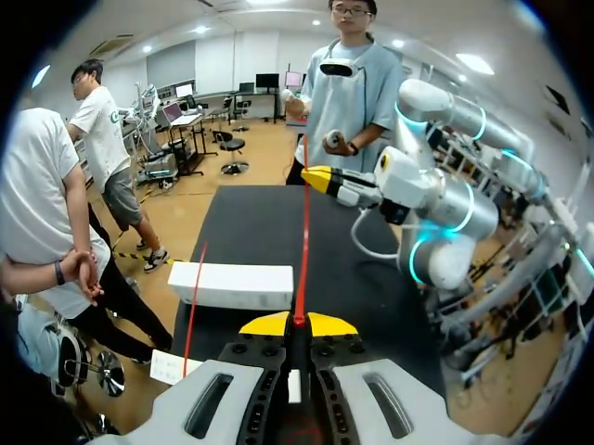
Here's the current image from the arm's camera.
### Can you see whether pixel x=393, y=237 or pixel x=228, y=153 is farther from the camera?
Pixel x=228, y=153, I'd say.

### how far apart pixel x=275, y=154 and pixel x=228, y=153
Close to 2.4ft.

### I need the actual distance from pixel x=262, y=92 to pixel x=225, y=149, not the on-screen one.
Close to 8.2ft.

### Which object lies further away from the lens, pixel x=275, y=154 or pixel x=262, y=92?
I think pixel x=262, y=92.

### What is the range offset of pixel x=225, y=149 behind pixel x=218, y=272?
Depth difference is 5.3ft.

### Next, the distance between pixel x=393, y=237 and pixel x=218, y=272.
The distance is about 1.9ft.

